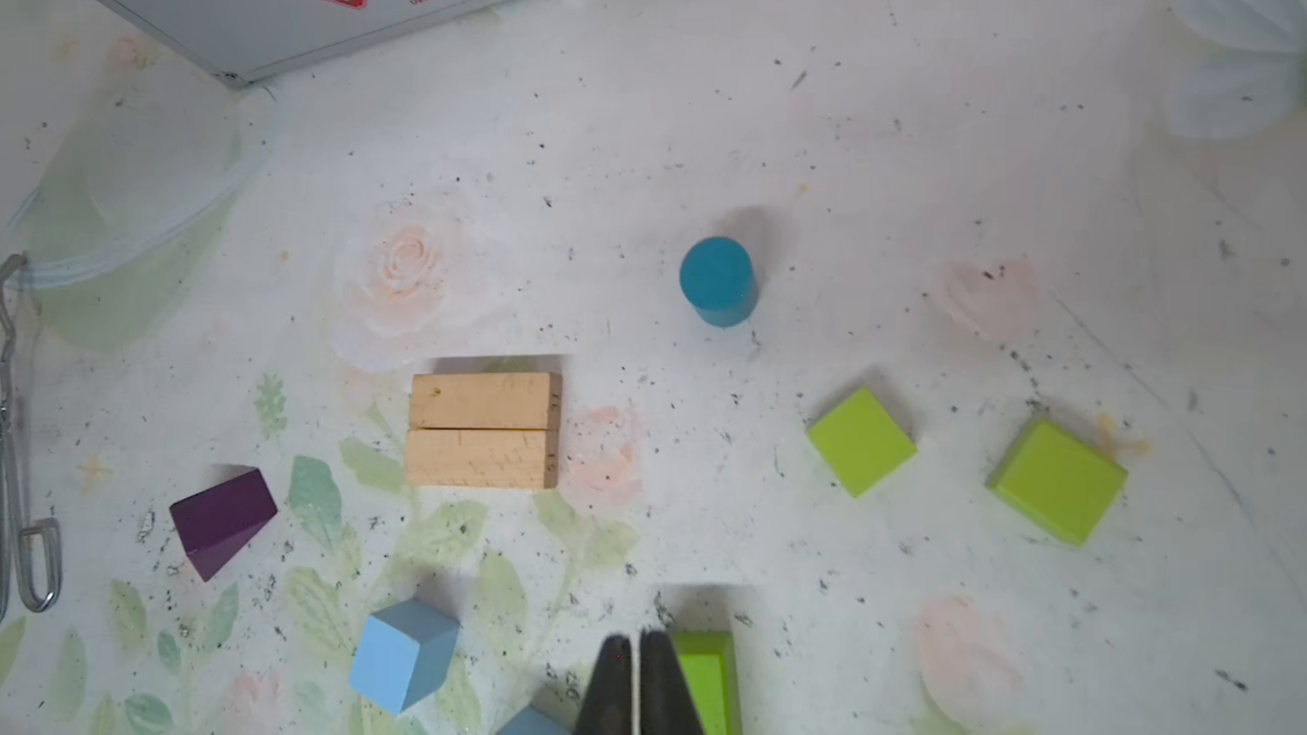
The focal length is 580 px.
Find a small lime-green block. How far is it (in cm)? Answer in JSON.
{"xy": [1057, 479], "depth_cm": 20.2}
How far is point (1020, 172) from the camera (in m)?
0.237
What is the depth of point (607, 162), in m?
0.294
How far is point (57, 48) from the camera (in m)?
0.457
